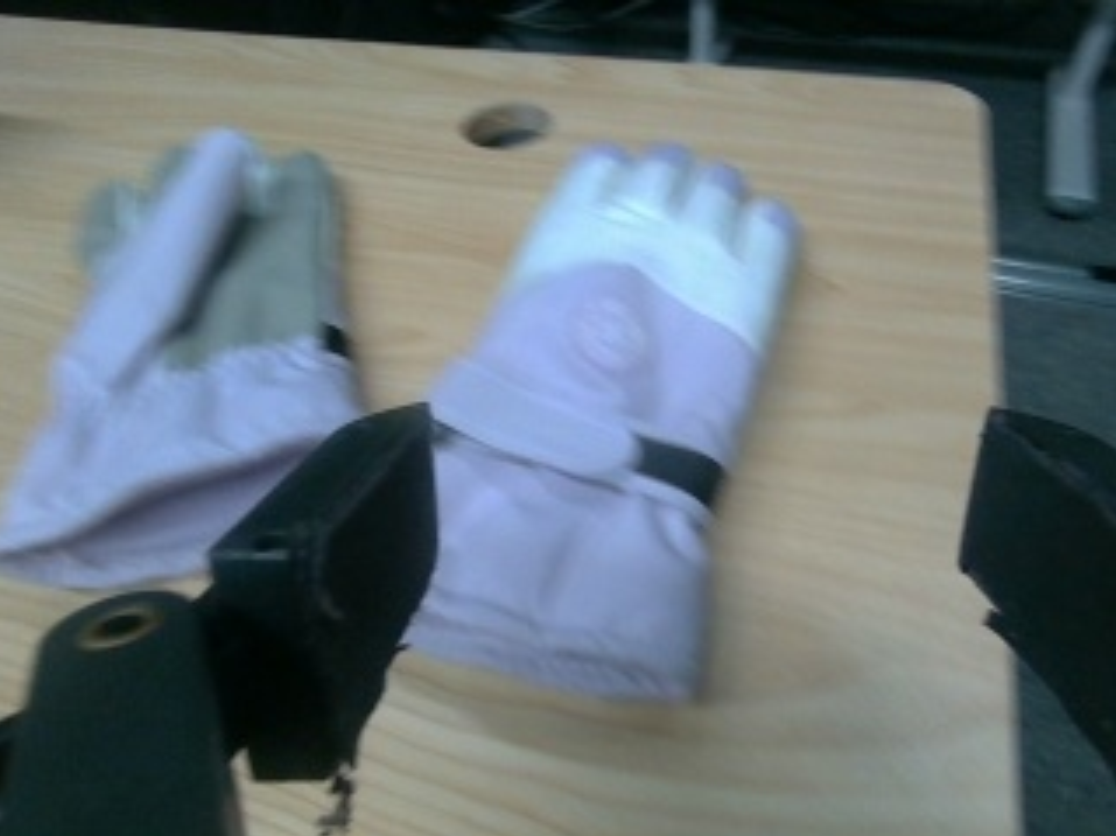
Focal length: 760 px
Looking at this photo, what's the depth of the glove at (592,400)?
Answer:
It's 24.1 cm away.
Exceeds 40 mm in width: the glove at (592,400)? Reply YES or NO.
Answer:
YES
